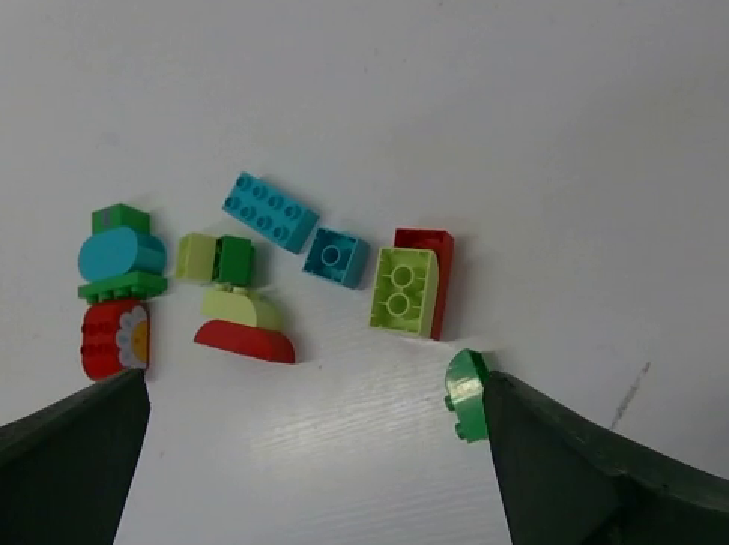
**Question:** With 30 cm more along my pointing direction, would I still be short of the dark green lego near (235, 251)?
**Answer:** No.

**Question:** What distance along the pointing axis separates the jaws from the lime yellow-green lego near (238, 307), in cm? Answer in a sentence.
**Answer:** Depth-wise, along the approach, the lime yellow-green lego near (238, 307) lies in front of the fingers by 17.0 cm.

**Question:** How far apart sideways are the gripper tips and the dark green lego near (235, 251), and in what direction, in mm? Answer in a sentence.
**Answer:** The lateral shift required before the jaws line up with the dark green lego near (235, 251) is 64 mm to the left.

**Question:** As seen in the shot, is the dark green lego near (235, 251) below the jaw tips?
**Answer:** No.

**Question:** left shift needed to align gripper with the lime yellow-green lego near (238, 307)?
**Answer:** Yes.

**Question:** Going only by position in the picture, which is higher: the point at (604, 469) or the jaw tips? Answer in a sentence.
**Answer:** The jaw tips are higher in the picture.

